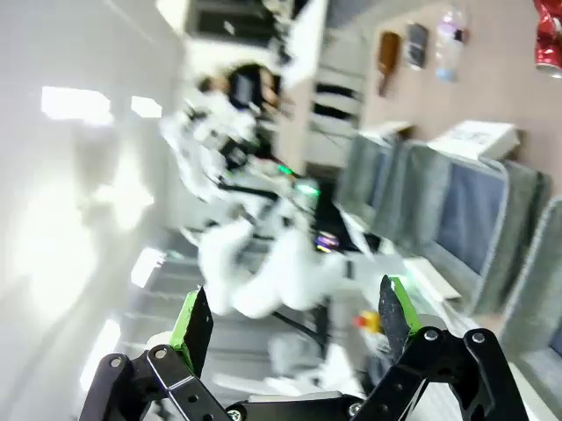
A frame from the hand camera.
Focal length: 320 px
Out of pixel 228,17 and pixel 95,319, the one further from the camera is pixel 228,17.
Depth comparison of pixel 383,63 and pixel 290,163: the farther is pixel 290,163.
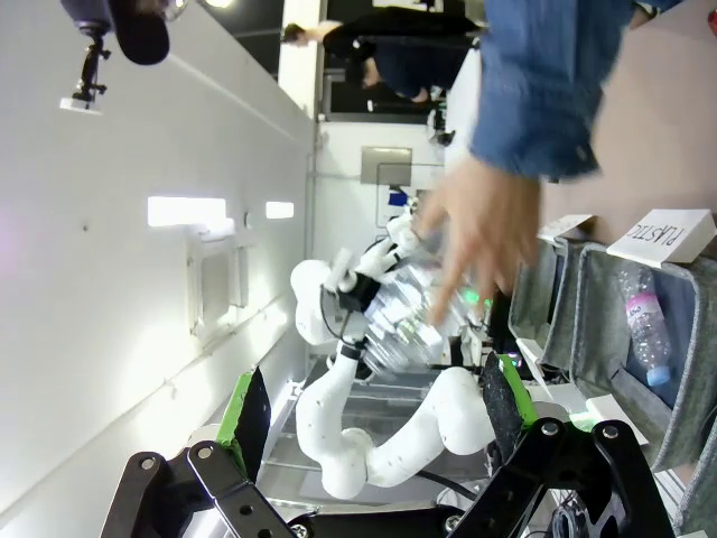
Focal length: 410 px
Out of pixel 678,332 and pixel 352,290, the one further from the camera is pixel 352,290.
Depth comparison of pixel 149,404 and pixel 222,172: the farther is pixel 222,172.
